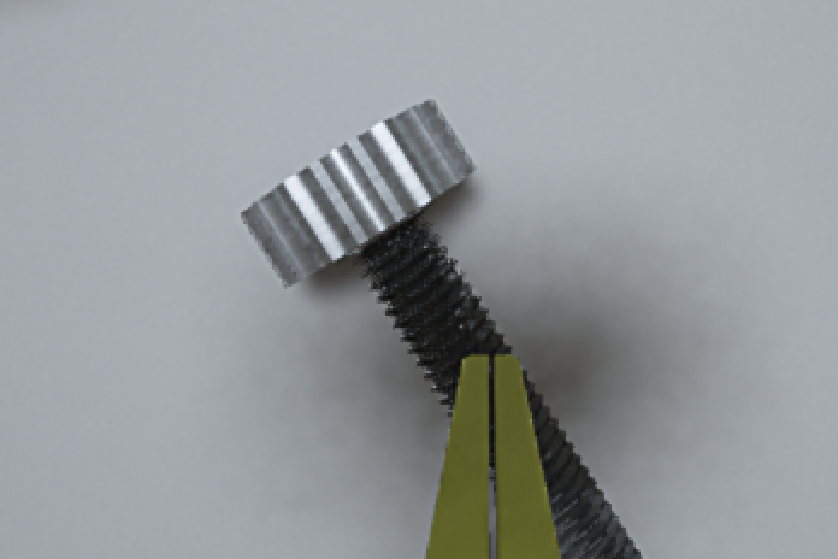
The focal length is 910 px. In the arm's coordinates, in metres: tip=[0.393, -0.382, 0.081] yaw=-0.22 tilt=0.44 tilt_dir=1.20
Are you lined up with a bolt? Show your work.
Bolt: at (441, 316)
Where the gripper would land: (479, 343)
Error right in the image ≈ -0.006 m
Error up in the image ≈ 0.005 m
Image right, in the arm's axes = (cos(yaw), sin(yaw)) = (cos(-0.22), sin(-0.22)) = (0.976, -0.218)
Image up, in the arm's axes = (-sin(yaw), cos(yaw)) = (0.218, 0.976)
Move = error right * image right + error up * image up = -0.006 * (0.976, -0.218) + 0.005 * (0.218, 0.976) = (-0.005, 0.006) m
Goal = tip + move = (0.393, -0.382) + (-0.005, 0.006) = (0.388, -0.376) m
Distance to move = sqrt((-0.005)^2 + 0.006^2) = 0.008 m
Lined up (within 0.02 m)? 0.008 < 0.02, so yes
